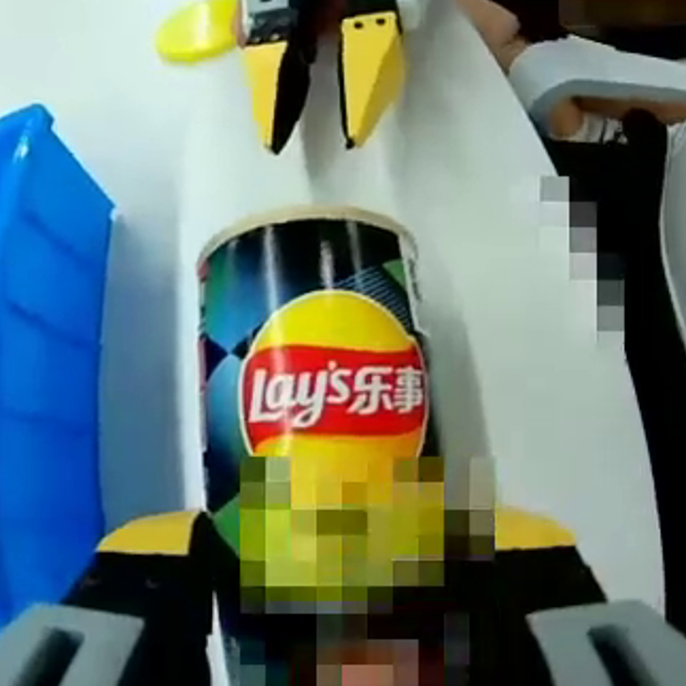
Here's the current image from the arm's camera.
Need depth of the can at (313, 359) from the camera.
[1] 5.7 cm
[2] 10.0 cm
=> [2] 10.0 cm
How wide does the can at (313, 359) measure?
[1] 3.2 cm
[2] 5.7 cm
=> [2] 5.7 cm
